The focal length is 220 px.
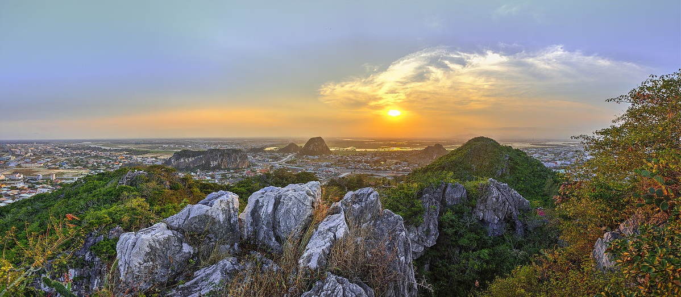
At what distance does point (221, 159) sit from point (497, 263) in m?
44.0

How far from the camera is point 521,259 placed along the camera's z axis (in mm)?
11320

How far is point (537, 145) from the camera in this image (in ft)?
245

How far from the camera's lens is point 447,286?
11.3 m

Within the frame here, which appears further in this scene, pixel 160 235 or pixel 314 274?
pixel 160 235

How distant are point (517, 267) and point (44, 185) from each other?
3485cm

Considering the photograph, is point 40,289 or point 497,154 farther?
point 497,154

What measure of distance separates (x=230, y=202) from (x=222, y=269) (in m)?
2.56

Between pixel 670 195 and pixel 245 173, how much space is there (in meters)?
35.2

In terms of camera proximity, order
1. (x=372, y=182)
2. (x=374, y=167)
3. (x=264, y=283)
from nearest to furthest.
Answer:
(x=264, y=283)
(x=372, y=182)
(x=374, y=167)

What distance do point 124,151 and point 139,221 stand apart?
65899mm

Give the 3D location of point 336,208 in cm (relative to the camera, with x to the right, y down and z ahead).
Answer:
(-15, 206, 771)

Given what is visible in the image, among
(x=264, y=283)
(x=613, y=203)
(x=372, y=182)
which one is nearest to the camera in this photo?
(x=264, y=283)

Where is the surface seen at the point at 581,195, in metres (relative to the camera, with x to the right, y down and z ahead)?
(7.00, 1.35, 6.48)

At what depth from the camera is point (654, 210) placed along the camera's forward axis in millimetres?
4465

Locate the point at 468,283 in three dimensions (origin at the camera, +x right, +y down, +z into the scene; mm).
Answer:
(6400, 6726, 11156)

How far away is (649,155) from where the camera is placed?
5254 millimetres

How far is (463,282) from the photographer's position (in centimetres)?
1133

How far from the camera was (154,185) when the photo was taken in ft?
38.4

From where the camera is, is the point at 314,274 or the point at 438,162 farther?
the point at 438,162

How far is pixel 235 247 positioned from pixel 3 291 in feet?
13.5

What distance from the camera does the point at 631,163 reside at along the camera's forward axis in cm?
556

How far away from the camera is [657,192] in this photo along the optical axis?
4160mm
